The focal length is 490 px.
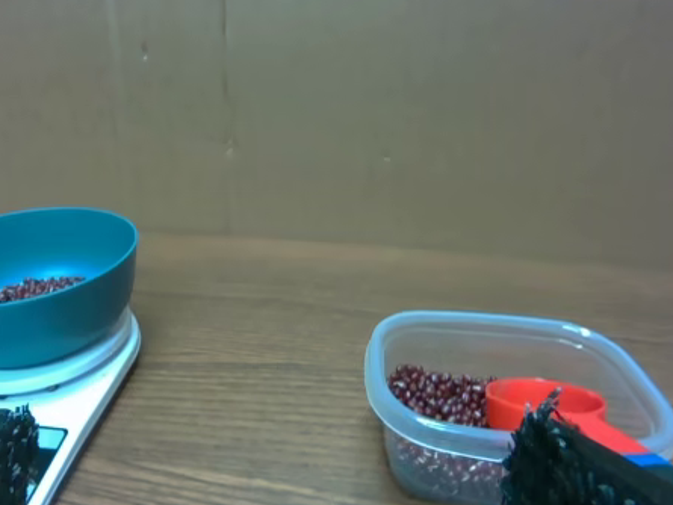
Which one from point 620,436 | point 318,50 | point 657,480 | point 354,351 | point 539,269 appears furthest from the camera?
point 539,269

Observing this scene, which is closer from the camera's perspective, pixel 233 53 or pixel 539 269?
pixel 233 53

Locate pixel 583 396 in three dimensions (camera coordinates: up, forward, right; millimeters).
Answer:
(-87, 313, 147)

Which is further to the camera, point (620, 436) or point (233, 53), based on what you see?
point (233, 53)

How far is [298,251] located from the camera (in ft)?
1.978

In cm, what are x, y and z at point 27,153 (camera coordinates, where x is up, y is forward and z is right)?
(13.2, 60.5, -41.0)

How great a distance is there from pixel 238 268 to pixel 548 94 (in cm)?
38.4

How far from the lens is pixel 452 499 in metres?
0.289

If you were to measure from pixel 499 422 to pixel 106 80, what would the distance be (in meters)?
0.551

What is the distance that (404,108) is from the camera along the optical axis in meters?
0.563

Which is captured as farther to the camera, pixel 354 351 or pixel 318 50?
pixel 318 50

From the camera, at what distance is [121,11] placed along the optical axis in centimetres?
53.2

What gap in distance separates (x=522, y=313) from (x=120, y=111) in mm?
510

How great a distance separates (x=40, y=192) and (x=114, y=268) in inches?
16.12

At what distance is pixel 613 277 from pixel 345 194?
315mm

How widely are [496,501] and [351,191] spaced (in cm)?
39.3

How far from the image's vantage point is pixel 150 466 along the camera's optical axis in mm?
299

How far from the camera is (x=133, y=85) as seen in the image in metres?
0.565

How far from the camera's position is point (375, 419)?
355 mm

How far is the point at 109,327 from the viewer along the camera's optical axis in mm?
347

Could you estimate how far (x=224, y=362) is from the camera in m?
0.399

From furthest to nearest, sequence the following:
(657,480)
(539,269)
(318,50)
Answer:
(539,269), (318,50), (657,480)

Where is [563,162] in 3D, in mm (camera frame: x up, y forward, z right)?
(100, 579, 249)
